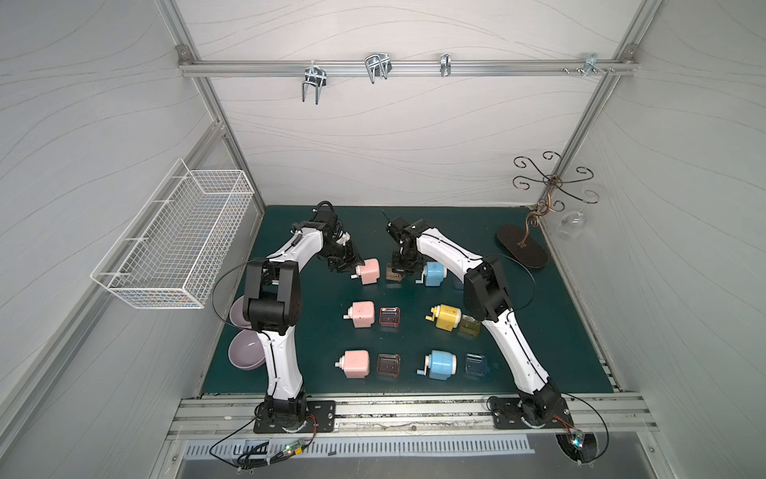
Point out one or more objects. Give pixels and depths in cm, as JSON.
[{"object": "black metal hook stand", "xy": [528, 250], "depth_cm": 107.7}, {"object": "metal hook", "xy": [591, 64], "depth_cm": 78.0}, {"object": "white slotted cable duct", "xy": [451, 446], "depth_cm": 71.2}, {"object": "blue sharpener front row", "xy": [440, 365], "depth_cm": 75.9}, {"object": "blue tray front row", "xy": [475, 365], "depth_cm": 83.8}, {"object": "metal hook small", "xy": [445, 68], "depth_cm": 79.6}]
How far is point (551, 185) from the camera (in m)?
0.865
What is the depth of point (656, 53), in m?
0.749
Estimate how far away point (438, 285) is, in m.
0.992
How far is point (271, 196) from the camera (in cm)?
121.6
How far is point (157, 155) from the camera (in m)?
0.714
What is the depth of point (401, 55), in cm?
81.8
